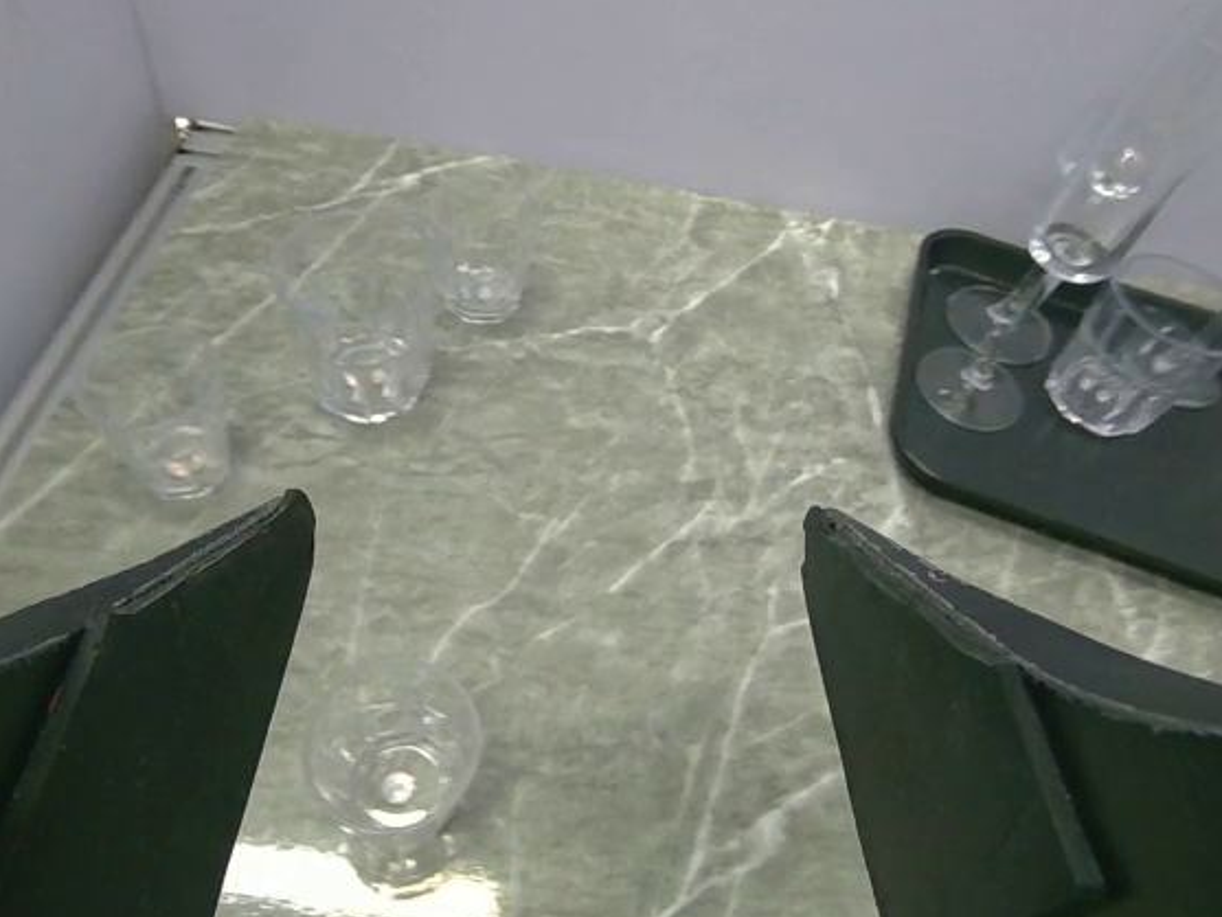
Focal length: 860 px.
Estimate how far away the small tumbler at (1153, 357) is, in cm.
52.0
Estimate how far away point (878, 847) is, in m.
0.11
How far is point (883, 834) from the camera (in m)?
0.11
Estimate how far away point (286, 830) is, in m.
0.35
